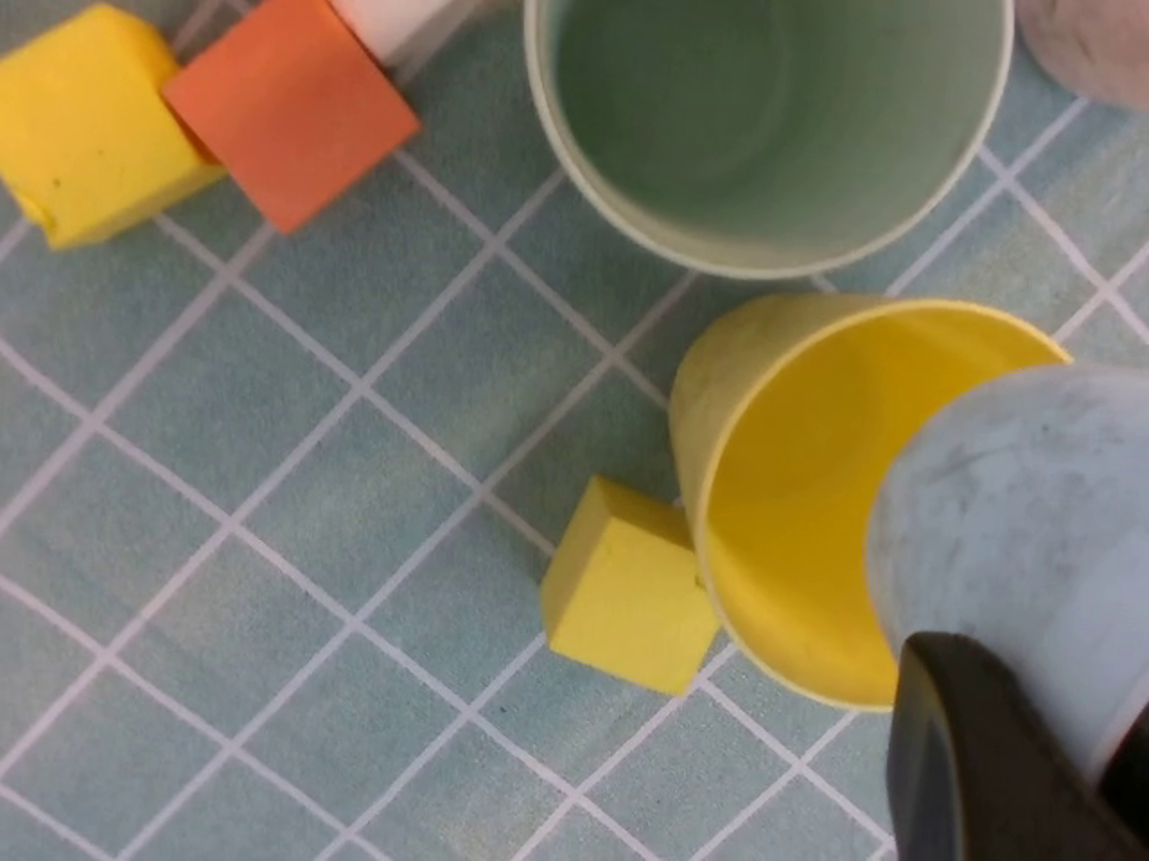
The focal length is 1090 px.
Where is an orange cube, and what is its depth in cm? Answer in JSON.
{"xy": [289, 103], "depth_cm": 21.2}
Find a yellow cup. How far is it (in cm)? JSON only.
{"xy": [803, 393], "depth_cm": 26.8}
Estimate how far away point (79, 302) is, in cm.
25.2
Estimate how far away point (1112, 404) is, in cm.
12.5
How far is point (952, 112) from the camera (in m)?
0.183
